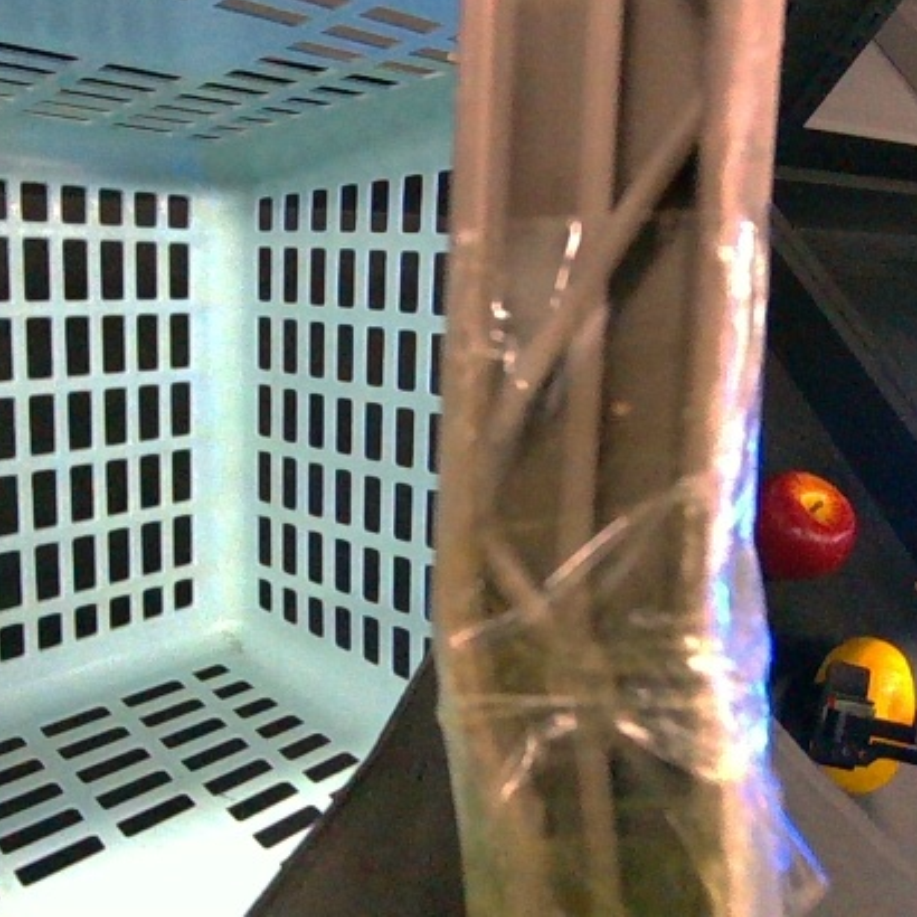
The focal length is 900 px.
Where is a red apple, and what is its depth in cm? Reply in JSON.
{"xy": [806, 522], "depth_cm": 68.6}
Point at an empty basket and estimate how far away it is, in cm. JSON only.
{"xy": [21, 403], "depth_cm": 31.7}
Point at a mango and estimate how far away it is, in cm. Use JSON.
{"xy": [884, 703], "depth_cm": 58.9}
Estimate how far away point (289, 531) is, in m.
0.363
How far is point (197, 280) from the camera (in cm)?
35.5
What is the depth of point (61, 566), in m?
0.339
